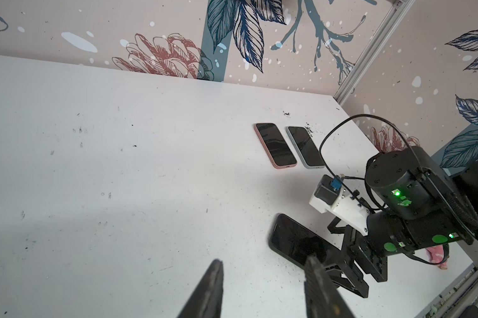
**Question:** If the hand keeps moving straight where it points, how far until the fingertips are level with the black phone @ (x=295, y=242)? Tell me briefly.
**Answer:** 22.8 centimeters ahead.

**Question:** Let me know the depth of the phone case @ (x=280, y=167). Tell me briefly.
**Answer:** Looks like 53.5 centimeters.

**Question:** Would you need to slide right to line up with the black phone @ (x=295, y=242)? Yes or no?
**Answer:** yes

